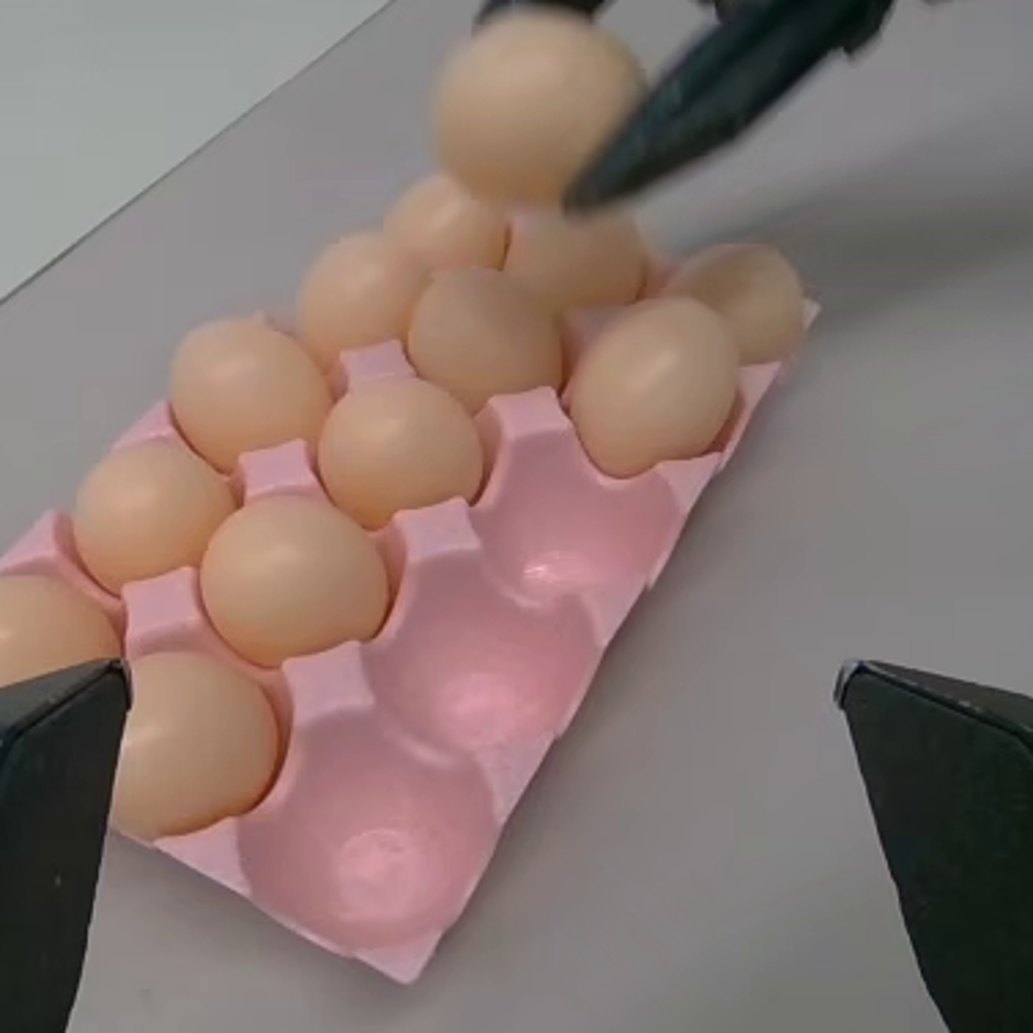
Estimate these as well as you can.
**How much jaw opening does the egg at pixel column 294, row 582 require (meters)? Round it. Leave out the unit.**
0.04

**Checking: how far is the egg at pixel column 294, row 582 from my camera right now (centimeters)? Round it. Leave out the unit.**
23

